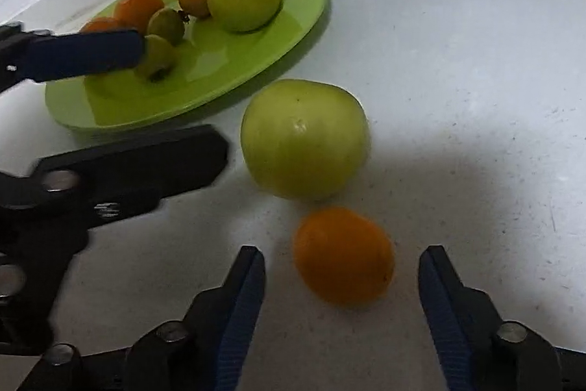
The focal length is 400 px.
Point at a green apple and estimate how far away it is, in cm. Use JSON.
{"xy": [304, 132], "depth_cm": 13.7}
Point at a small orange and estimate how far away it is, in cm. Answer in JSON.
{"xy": [341, 252], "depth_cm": 12.1}
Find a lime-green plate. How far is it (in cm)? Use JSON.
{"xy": [214, 62], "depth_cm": 23.4}
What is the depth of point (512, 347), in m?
0.069
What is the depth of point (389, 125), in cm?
18.9
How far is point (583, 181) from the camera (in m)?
0.151
